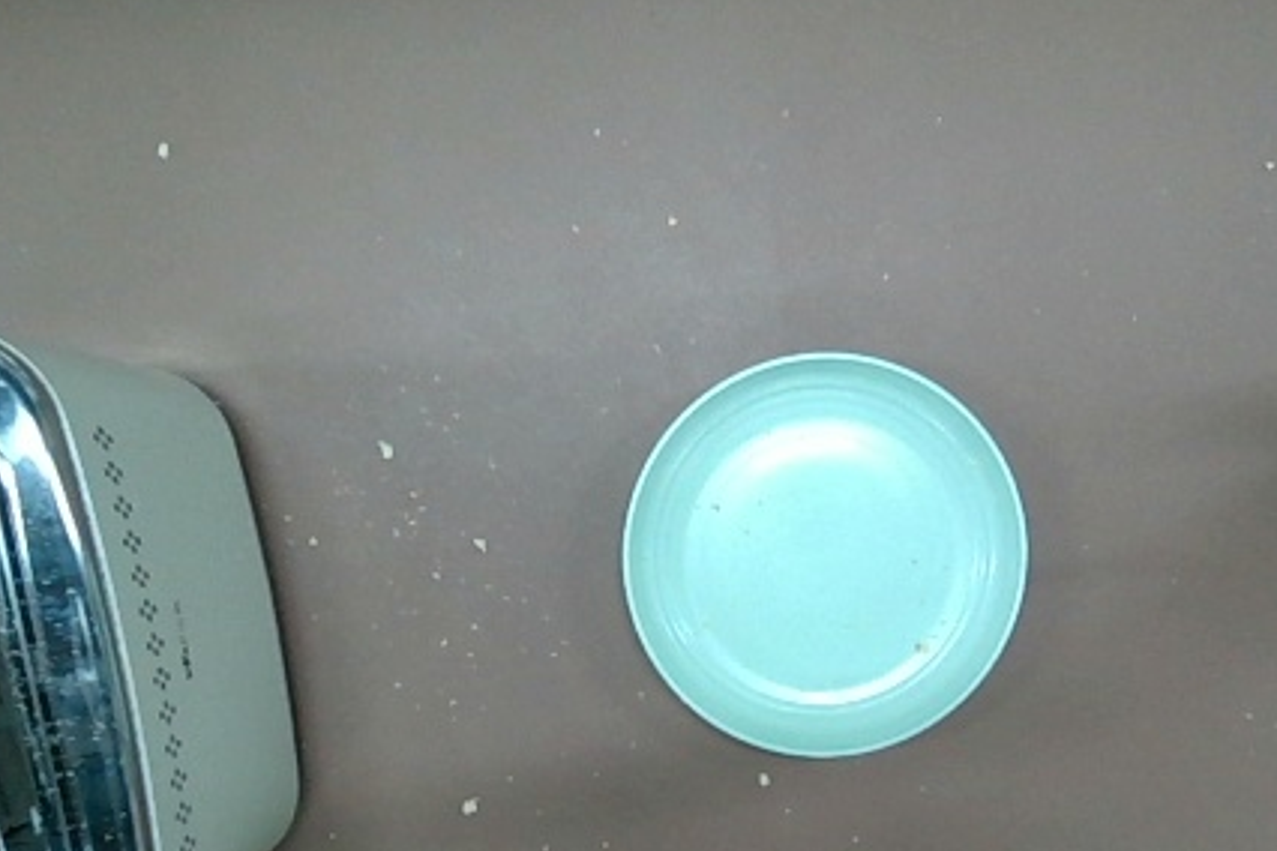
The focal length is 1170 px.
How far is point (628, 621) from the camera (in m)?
0.593
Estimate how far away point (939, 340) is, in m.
0.587
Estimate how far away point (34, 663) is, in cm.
39.9
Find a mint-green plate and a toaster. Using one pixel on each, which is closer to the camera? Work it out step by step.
Mint-green plate: pixel (825, 540), depth ~ 58.8 cm
Toaster: pixel (25, 516), depth ~ 39.6 cm
Comparison: 39.6 < 58.8
Answer: toaster
